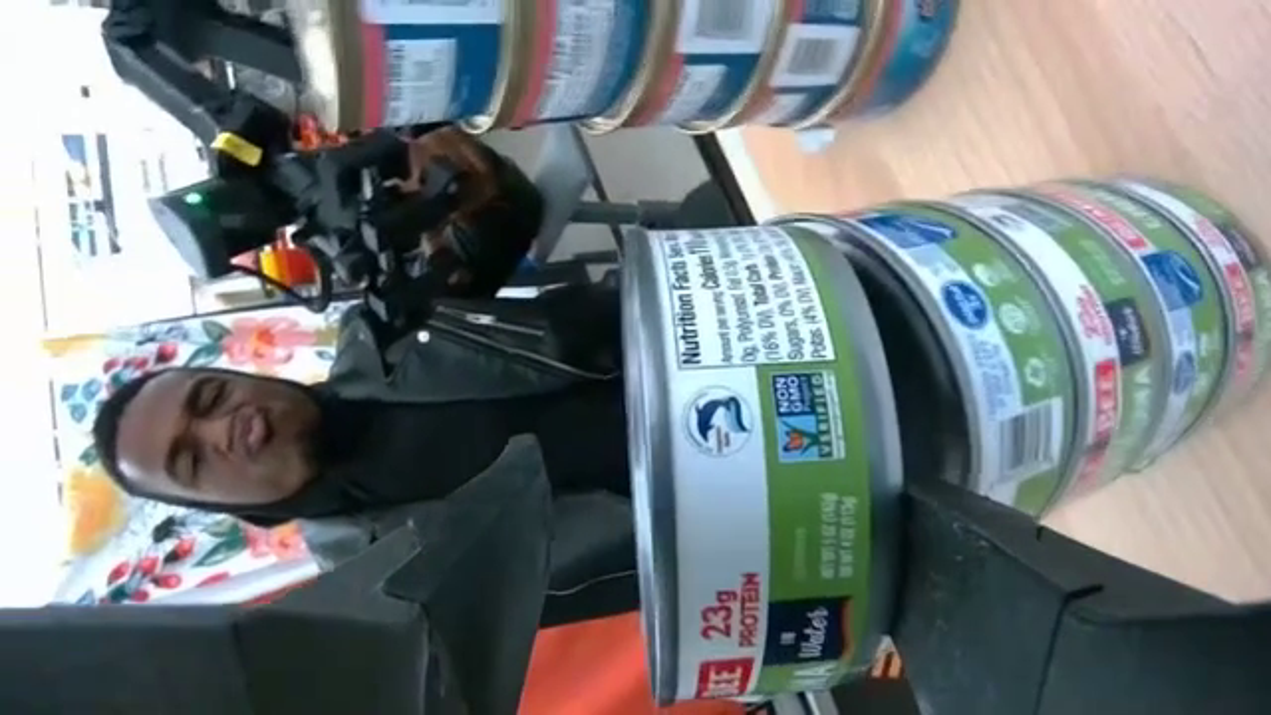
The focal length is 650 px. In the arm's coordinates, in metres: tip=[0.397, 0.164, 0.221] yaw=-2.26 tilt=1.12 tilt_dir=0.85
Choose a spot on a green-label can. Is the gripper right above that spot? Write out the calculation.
Green-label can: pixel (761, 404)
Going straight down, the gripper lands at: (1237, 341)
Gap right in the picture: about 0.015 m (measured in the arm's xy plane; from this camera angle, the point appears left of the landing spot)
Gap up in the picture: about 0.018 m (measured in the arm's xy plane; from this camera angle, the point appears below the landing spot)
Picture right, in the arm's axes = (cos(yaw), sin(yaw)) = (cos(-2.26), sin(-2.26)) = (-0.636, -0.772)
Picture up, in the arm's axes = (-sin(yaw), cos(yaw)) = (0.772, -0.636)
Move = gap right * picture right + gap up * picture up = 0.015 * (-0.636, -0.772) + 0.018 * (0.772, -0.636) = (0.004, -0.023) m
Goal = tip + move = (0.397, 0.164) + (0.004, -0.023) = (0.401, 0.141) m
Length of the move = sqrt(0.004^2 + (-0.023)^2) = 0.023 m
Lined up (within 0.02 m)? 0.023 >= 0.02, so no
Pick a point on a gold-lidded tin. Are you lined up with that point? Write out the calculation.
Gold-lidded tin: pixel (412, 46)
Going straight down, the gripper lands at: (1237, 341)
Gap right in the picture: about -0.094 m
Gap up in the picture: about 0.073 m
Picture right, in the arm's axes = (cos(yaw), sin(yaw)) = (cos(-2.26), sin(-2.26)) = (-0.636, -0.772)
Picture up, in the arm's axes = (-sin(yaw), cos(yaw)) = (0.772, -0.636)
Move = gap right * picture right + gap up * picture up = -0.094 * (-0.636, -0.772) + 0.073 * (0.772, -0.636) = (0.116, 0.026) m
Goal = tip + move = (0.397, 0.164) + (0.116, 0.026) = (0.513, 0.190) m
Length of the move = sqrt(0.116^2 + 0.026^2) = 0.119 m
Lined up (within 0.02 m)? 0.119 >= 0.02, so no
